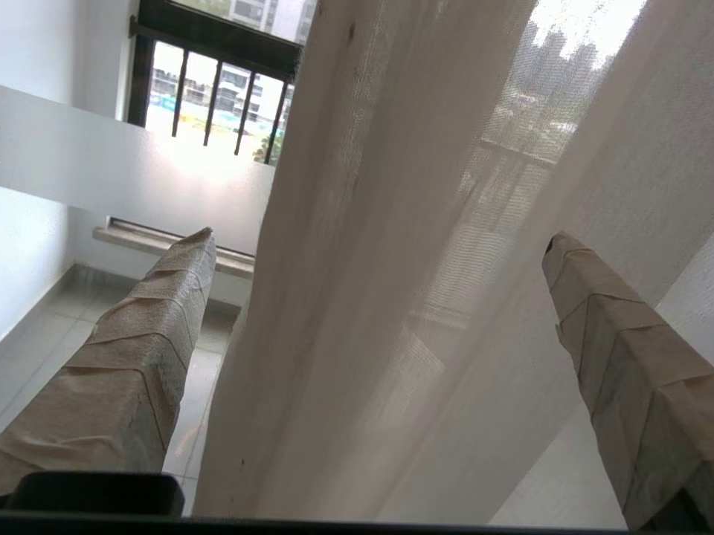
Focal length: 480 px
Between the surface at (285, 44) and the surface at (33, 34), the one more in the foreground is the surface at (33, 34).
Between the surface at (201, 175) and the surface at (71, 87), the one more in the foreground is the surface at (201, 175).
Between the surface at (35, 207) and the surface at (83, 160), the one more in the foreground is the surface at (83, 160).
